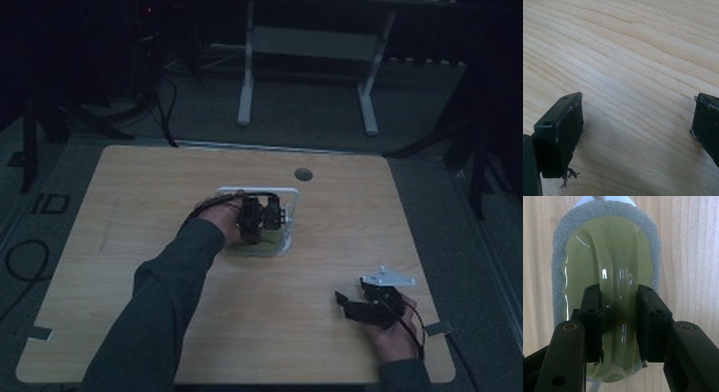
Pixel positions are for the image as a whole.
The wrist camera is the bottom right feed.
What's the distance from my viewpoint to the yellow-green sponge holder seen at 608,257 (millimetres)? Roughly 97 mm
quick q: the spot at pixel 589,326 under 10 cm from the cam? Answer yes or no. Yes
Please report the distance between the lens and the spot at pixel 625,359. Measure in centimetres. Roughly 10.0 cm
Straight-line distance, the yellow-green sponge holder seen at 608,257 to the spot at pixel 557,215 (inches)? Roughly 4.4 in
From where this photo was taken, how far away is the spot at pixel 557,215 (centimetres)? Roughly 17.3 cm
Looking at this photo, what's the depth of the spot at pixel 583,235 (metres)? Roughly 0.107 m
